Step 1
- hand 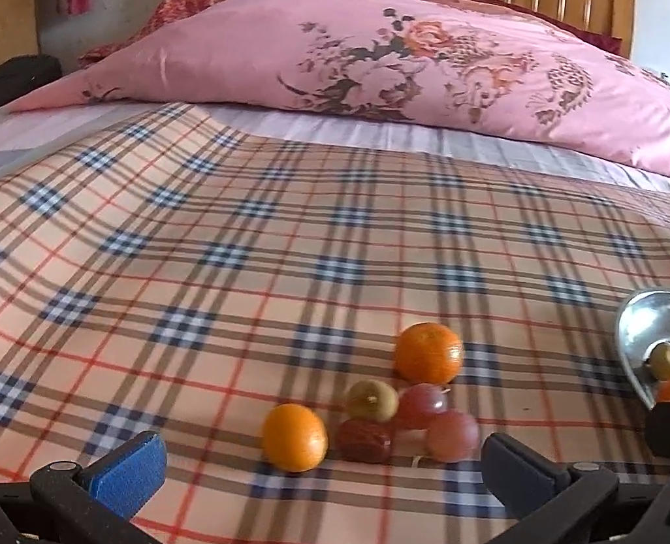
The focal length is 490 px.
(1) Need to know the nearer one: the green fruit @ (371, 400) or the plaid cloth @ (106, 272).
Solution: The green fruit
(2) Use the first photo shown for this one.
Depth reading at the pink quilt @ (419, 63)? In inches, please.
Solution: 31.1 inches
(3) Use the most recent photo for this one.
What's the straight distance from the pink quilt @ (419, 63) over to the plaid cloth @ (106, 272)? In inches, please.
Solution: 25.3 inches
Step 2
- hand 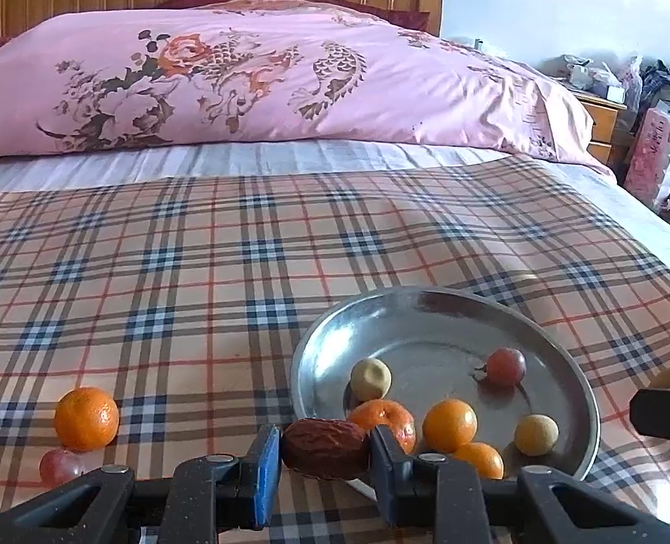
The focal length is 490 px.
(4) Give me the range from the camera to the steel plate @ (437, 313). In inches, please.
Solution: 15.2 inches
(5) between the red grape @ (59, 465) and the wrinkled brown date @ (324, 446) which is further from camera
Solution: The red grape
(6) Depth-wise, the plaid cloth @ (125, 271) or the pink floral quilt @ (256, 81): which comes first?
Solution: The plaid cloth
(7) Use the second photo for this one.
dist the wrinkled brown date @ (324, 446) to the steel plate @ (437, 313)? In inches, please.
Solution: 10.6 inches
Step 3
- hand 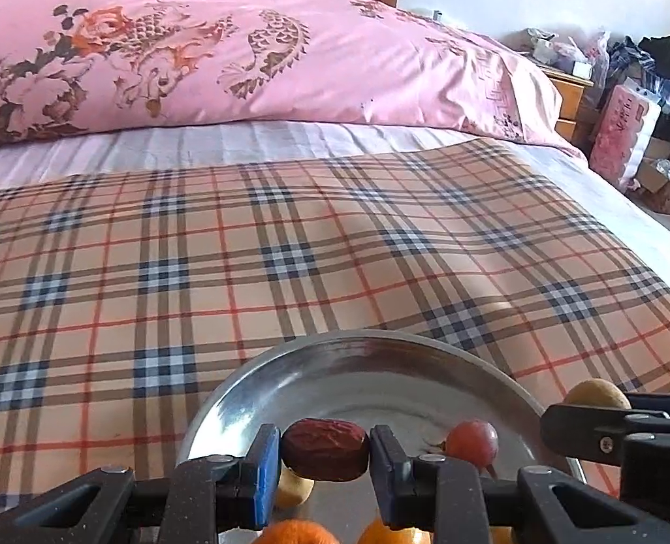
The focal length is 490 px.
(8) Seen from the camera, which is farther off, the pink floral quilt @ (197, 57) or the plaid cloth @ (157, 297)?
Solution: The pink floral quilt
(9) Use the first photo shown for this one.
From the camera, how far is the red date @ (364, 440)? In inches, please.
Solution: 9.5 inches
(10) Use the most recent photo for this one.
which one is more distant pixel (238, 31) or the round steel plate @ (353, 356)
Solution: Pixel (238, 31)
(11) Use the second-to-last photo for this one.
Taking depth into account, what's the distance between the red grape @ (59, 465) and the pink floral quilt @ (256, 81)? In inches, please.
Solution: 28.3 inches
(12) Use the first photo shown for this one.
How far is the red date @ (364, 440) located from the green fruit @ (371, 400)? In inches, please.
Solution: 0.9 inches
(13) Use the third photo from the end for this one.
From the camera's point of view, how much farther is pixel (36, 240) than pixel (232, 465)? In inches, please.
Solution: 5.0 inches
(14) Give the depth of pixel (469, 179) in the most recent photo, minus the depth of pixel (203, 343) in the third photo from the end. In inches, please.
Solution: 9.1 inches
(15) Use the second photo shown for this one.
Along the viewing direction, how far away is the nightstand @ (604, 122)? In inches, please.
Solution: 76.6 inches
